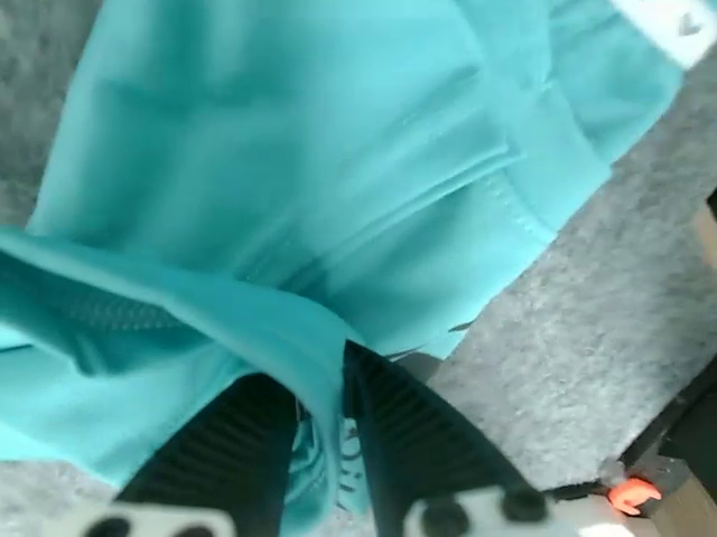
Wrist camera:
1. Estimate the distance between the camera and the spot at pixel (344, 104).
Around 12 cm
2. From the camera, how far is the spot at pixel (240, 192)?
Around 13 cm
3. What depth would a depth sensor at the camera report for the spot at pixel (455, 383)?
Around 20 cm
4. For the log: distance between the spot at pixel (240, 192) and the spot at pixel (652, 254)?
Around 14 cm
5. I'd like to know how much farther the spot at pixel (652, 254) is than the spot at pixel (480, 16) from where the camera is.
Around 5 cm
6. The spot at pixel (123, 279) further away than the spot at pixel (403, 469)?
Yes
